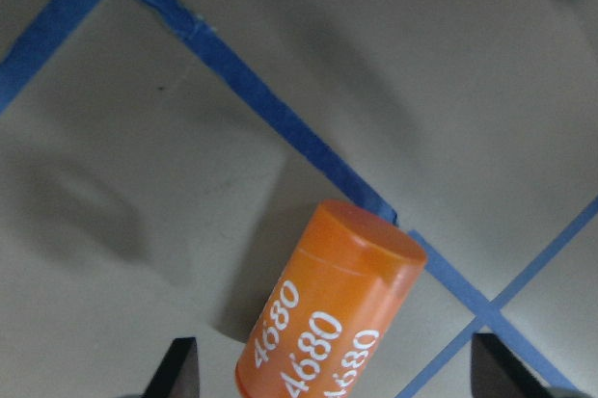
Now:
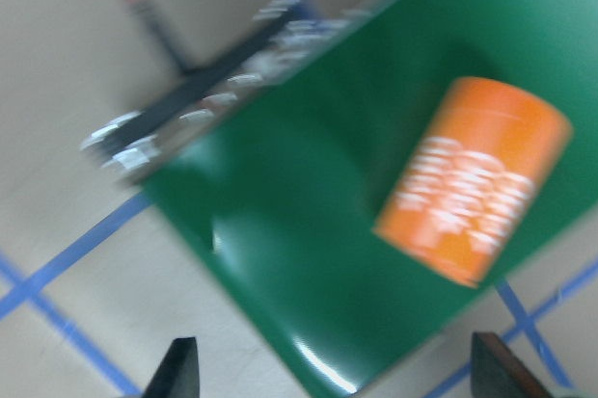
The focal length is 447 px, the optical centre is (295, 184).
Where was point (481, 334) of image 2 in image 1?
on the gripper
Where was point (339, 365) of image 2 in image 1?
out of view
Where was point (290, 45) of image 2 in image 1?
out of view
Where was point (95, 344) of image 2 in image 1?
[245, 63]
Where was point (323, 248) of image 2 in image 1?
out of view
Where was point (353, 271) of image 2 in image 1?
out of view
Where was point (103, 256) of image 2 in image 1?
out of view
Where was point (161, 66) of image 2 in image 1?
out of view
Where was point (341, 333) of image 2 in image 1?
out of view
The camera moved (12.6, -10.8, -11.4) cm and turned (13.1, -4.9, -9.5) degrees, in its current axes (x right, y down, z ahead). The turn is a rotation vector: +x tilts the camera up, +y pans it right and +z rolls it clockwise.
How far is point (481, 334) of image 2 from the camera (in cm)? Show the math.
Same point in image 1: it moves with the camera, so can't triangulate
Depth: about 14.0 cm
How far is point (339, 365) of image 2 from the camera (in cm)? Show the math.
Same point in image 1: out of view, so can't triangulate
Depth: about 22.5 cm
